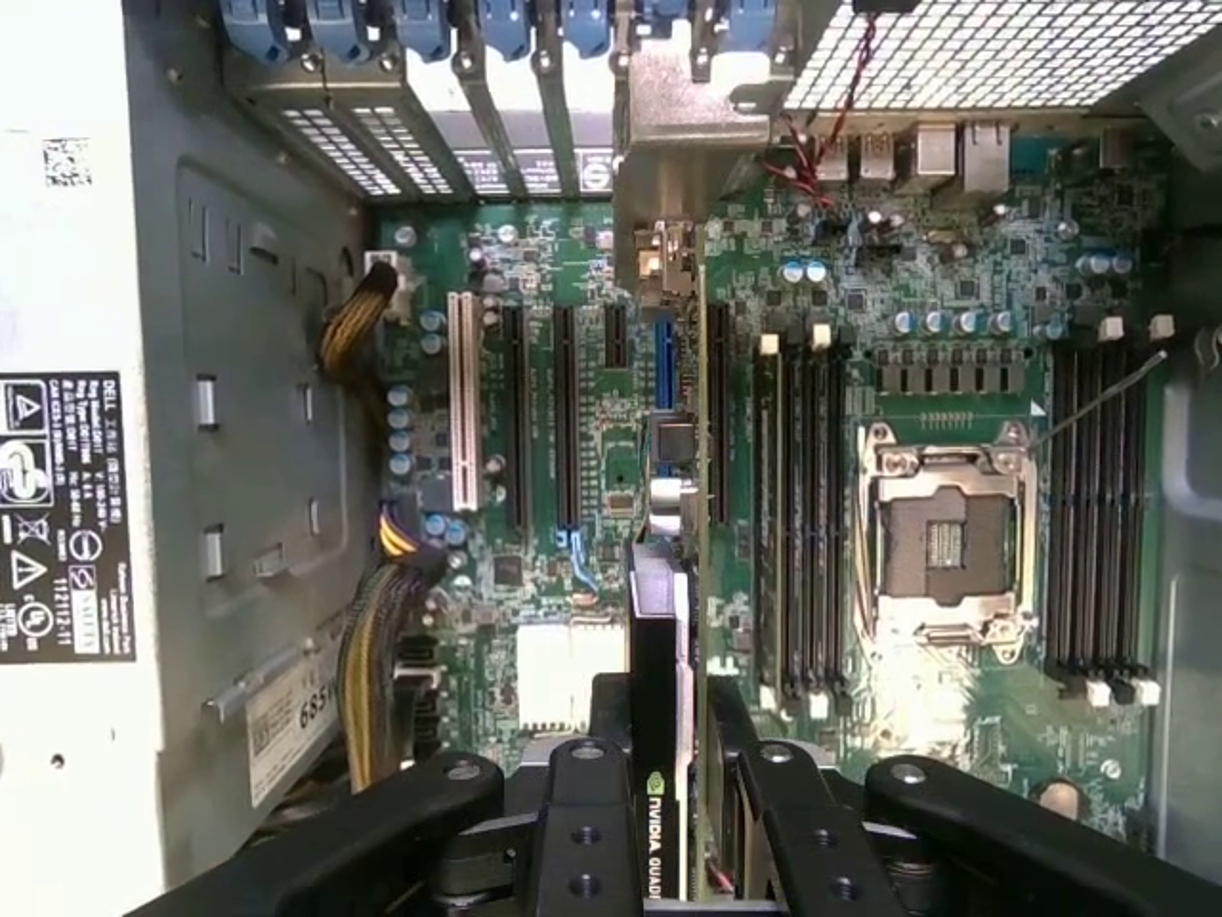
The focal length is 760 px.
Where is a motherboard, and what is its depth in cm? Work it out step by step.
Pixel: (927, 572)
Edge pixels: (383, 476), (1154, 488)
Span in pixels = sqrt((1154 - 383)^2 + (488 - 476)^2) = 771 px
Physical span ≈ 32.0 cm
Distance = focal length * physical span / span in pixels = 760 * 32.0 / 771 = 31.5 cm
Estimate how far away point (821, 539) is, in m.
0.313
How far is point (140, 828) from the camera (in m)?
0.173
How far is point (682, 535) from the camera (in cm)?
16.2
